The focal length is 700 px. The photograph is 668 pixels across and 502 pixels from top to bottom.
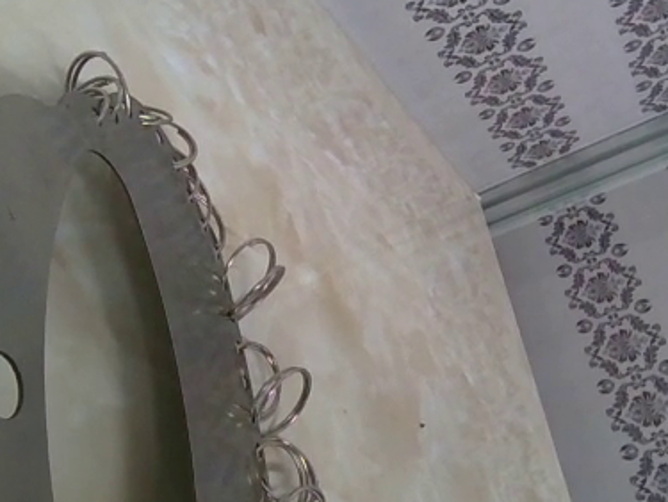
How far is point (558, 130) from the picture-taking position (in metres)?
0.66

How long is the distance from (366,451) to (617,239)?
0.50 metres

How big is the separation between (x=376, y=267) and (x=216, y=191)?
0.412ft

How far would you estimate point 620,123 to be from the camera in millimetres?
660

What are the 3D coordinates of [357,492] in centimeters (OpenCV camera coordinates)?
(0.8, 8.2, 24.1)

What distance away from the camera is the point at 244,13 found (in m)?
0.32

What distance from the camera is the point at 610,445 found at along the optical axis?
0.61 metres

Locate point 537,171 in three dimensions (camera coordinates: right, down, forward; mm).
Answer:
(207, -81, 702)

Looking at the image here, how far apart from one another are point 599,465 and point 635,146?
303 millimetres

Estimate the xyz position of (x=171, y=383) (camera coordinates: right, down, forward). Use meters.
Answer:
(-0.040, 0.033, 0.178)

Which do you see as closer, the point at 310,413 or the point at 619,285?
the point at 310,413

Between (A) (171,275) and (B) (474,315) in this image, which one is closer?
(A) (171,275)

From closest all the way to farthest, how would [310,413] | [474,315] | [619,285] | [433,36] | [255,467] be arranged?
[255,467] < [310,413] < [474,315] < [433,36] < [619,285]

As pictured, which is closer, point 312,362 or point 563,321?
point 312,362

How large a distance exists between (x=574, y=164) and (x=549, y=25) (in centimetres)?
19.3

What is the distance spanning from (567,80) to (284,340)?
458mm

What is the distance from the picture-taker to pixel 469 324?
0.45m

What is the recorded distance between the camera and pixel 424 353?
0.36 meters

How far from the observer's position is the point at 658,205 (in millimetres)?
660

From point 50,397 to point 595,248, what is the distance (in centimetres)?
61.9

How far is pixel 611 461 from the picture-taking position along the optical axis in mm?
602

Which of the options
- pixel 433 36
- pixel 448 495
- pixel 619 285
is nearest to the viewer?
pixel 448 495

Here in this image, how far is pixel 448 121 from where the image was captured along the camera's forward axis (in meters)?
0.62
